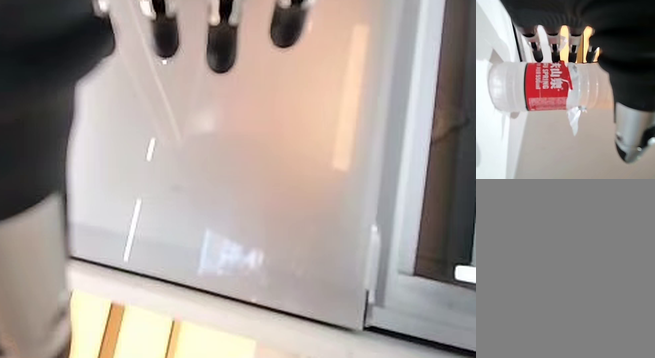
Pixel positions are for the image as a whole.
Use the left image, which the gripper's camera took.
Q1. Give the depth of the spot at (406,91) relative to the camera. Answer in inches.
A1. Somewhere near 22.7 in.

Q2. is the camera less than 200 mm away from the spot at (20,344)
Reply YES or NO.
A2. YES

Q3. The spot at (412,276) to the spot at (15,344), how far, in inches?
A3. Straight line: 19.9 in.

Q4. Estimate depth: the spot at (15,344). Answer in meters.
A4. The camera is 0.083 m from the spot at (15,344).

